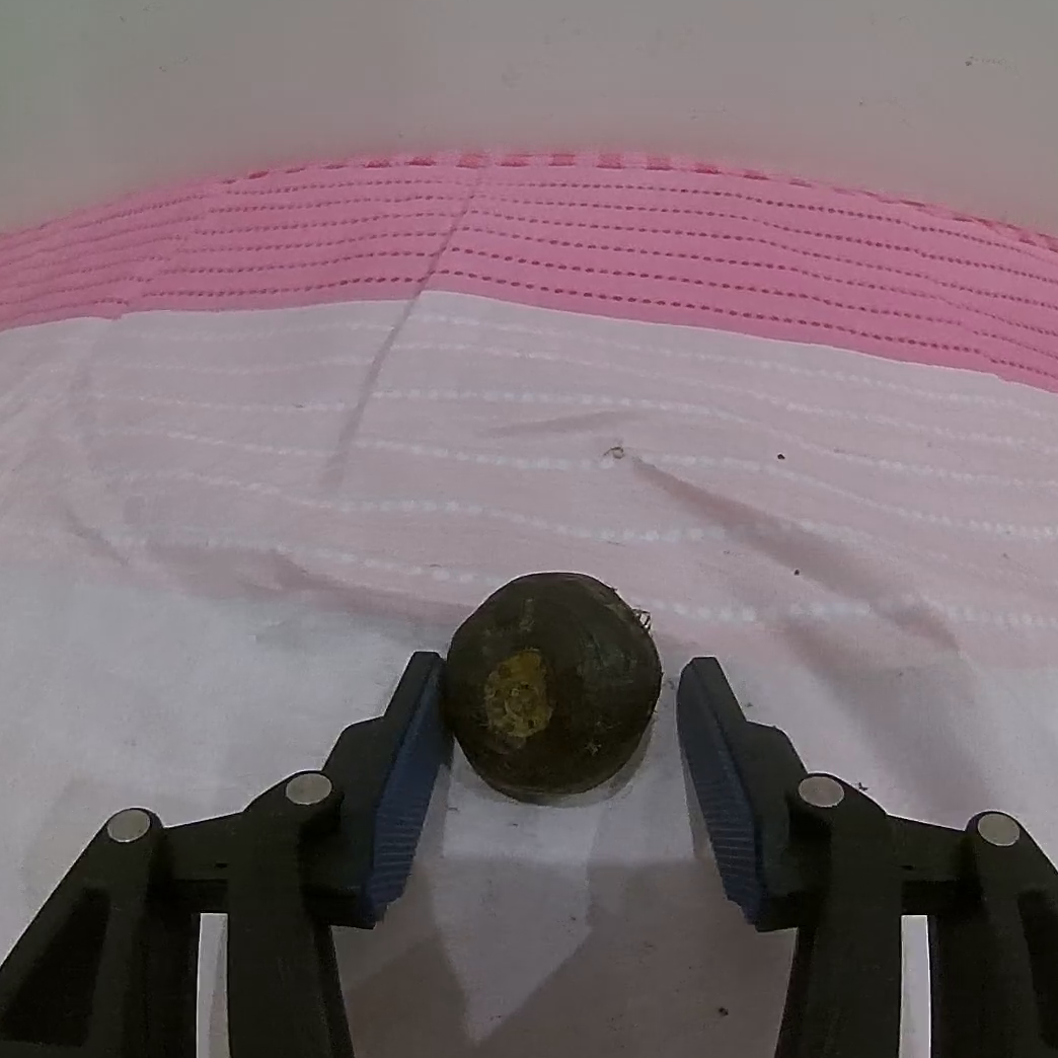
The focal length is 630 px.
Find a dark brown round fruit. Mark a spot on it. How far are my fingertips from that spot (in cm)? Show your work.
Where the fingertips would meet: at (565, 678), depth ≈ 12.9 cm
Dark brown round fruit: at (550, 694), depth ≈ 9.6 cm
Ahead = object depth - fingertip depth = 9.6 - 12.9 = -3.3 cm
Right of the fingertips ≈ -0.3 cm
Down from the fingertips ≈ -0.7 cm
Distance = √(ahead² + right² + down²) = √((-3.3)² + (-0.3)² + (-0.7)²) = 3.4 cm
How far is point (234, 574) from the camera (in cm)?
13.6
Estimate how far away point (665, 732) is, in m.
0.12
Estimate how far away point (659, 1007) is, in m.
0.08
